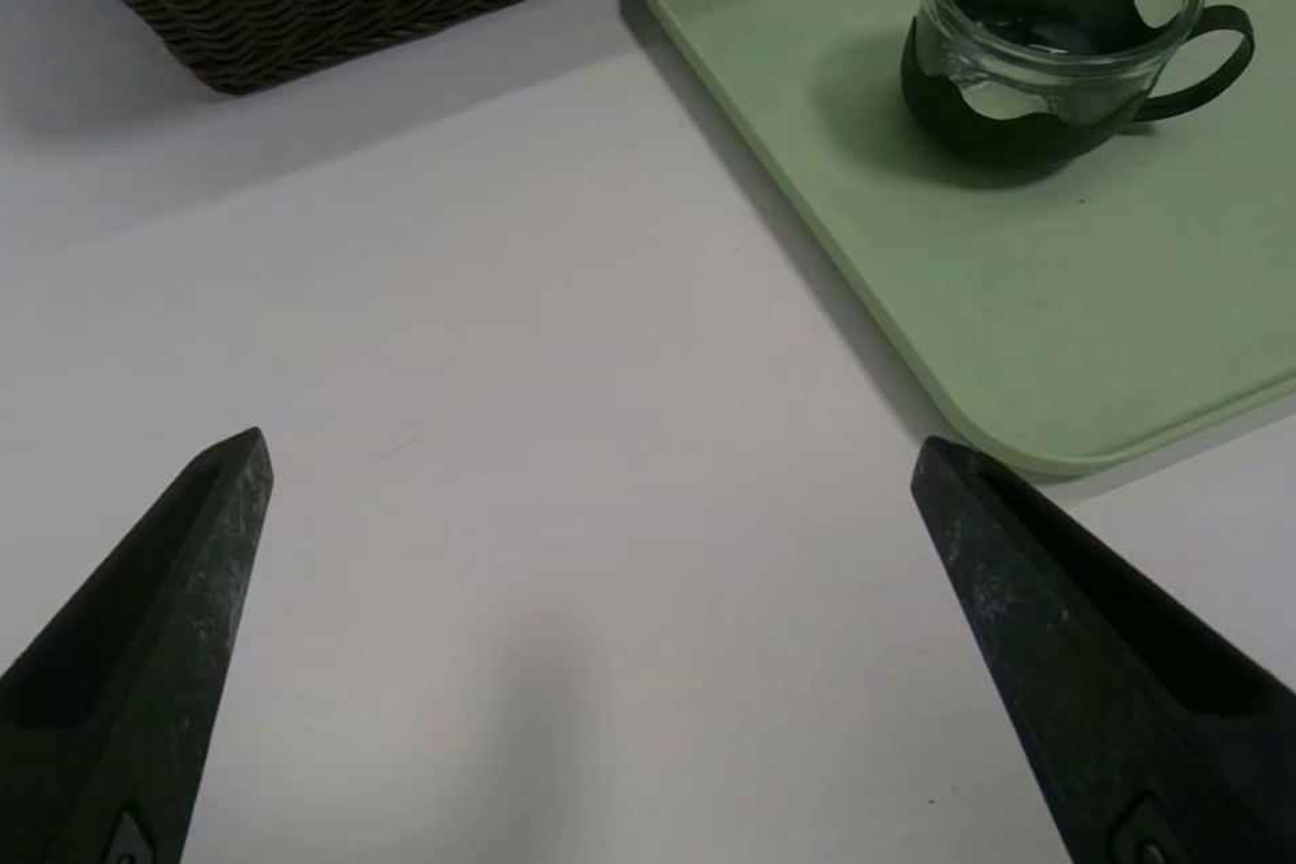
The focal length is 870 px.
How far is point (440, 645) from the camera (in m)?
0.235
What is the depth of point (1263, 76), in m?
0.292
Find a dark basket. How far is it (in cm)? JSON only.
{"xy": [245, 42], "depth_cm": 31.6}
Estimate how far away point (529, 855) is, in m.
0.209
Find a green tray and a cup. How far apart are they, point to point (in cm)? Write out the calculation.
Green tray: pixel (1119, 298), depth ≈ 25.9 cm
Cup: pixel (1030, 72), depth ≈ 24.3 cm
Gap in the image plane ≈ 7.0 cm
Depth gap = 25.9 − 24.3 = 1.6 cm
Straight-line distance = √(gap in the image plane² + depth gap²) = √(7.0² + 1.6²) = 7.2 cm
